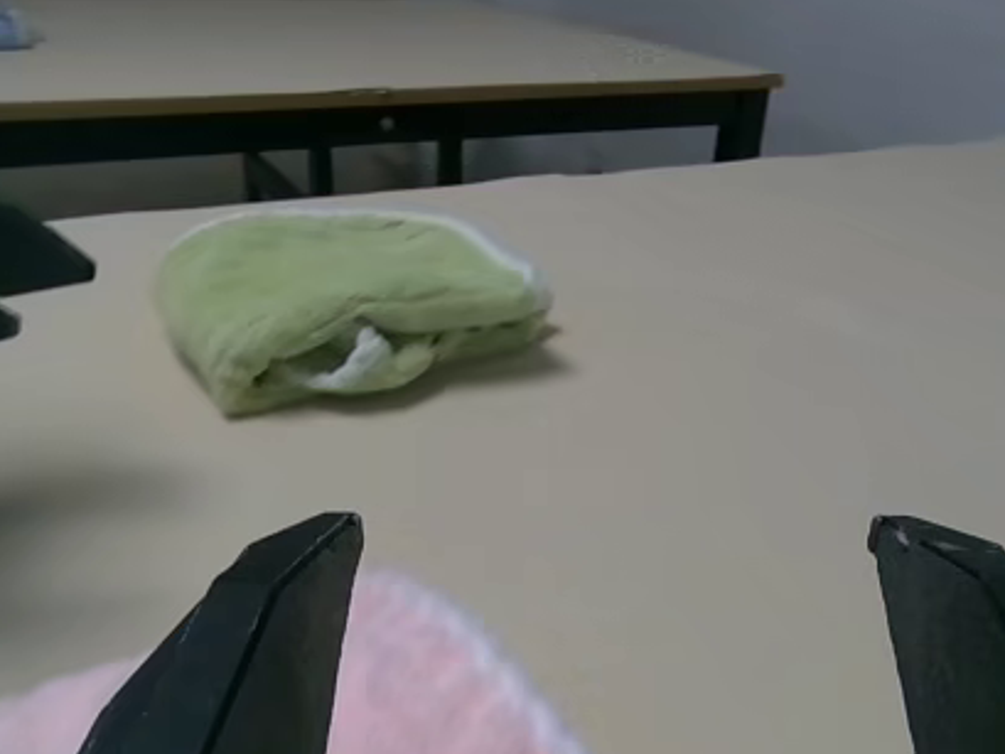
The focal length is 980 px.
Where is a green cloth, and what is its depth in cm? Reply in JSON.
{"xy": [291, 305], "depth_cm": 40.7}
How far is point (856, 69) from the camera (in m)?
1.548
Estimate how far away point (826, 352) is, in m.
0.501
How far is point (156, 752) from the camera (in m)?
0.082
